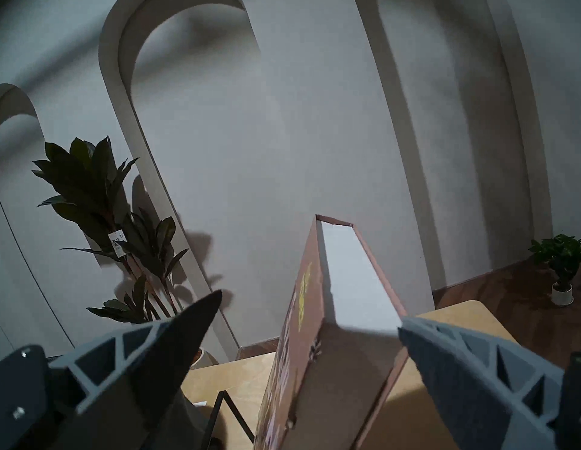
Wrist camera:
The distance between the lens and the surface at (387, 187) is 1.45 m.
Going straight from the surface at (395, 371) to the surface at (345, 211) covers 1.40 m.
The depth of the surface at (195, 205) is 1.74 m.
